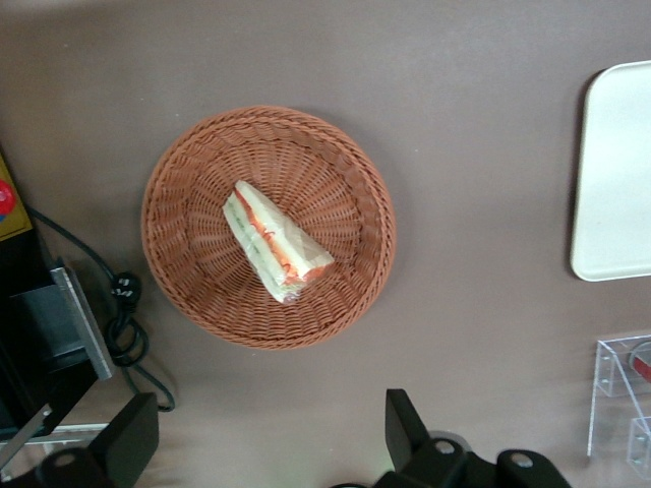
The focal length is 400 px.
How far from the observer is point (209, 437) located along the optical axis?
0.62m

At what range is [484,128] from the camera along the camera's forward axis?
467 millimetres

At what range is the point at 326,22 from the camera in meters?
0.43

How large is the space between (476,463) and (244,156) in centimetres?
42.7

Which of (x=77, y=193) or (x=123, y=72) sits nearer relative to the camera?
(x=123, y=72)

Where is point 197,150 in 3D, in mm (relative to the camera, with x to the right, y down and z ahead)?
(-146, -110, 440)

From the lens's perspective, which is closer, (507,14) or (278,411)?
(507,14)

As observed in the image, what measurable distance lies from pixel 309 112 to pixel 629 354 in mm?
566

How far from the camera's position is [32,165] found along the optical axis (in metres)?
0.48

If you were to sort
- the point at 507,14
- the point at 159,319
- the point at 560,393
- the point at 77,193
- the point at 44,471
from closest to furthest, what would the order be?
the point at 44,471 < the point at 507,14 < the point at 77,193 < the point at 159,319 < the point at 560,393

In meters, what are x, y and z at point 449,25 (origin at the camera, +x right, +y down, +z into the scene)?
(0.133, -0.246, 0.432)

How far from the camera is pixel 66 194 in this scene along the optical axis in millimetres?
492

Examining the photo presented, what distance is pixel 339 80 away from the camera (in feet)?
1.48

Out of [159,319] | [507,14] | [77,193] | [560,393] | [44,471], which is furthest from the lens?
[560,393]

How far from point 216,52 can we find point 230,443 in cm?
56.1

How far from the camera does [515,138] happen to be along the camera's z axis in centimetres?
47.1

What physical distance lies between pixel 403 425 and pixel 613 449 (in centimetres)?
71.6

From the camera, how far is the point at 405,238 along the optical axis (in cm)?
51.2

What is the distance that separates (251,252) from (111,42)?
283 mm

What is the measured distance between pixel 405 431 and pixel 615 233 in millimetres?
525

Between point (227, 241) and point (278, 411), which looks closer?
point (227, 241)

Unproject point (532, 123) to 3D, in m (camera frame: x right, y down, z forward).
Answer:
(0.242, -0.149, 0.465)

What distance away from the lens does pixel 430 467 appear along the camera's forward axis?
0.10m
